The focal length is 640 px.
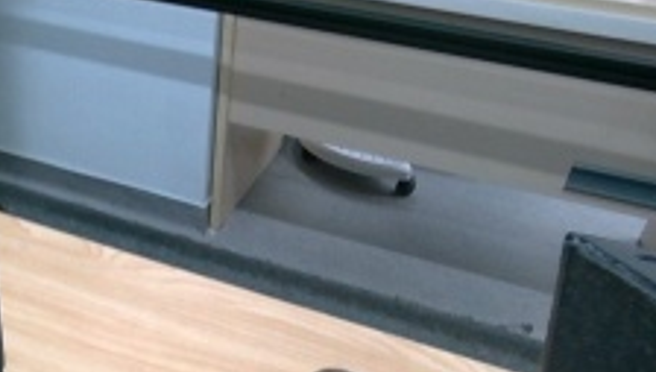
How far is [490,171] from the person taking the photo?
1.528 meters

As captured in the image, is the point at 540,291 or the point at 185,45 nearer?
the point at 185,45

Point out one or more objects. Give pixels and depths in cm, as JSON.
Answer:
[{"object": "black bar", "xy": [417, 24], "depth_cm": 108.1}, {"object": "desk", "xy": [452, 95], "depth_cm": 147.4}]

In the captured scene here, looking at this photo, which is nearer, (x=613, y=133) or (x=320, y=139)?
(x=613, y=133)

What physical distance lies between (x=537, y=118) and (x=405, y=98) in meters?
0.277

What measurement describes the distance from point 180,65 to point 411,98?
0.561 metres

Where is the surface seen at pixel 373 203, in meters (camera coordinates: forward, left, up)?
(2.103, -0.135, -0.058)

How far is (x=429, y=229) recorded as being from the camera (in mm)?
2011

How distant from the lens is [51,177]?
1803 millimetres

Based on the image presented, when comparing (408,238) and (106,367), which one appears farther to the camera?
(408,238)

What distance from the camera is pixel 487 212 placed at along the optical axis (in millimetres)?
2169

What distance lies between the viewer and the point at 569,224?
2174 mm

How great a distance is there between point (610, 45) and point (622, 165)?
10.47 inches

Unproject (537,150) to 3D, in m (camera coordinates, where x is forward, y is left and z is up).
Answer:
(1.482, -0.443, 0.074)

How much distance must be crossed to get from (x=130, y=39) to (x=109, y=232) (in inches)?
21.05

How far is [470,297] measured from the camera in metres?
1.737

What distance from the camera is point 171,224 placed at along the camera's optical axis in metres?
1.797

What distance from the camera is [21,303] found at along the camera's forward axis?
509 millimetres
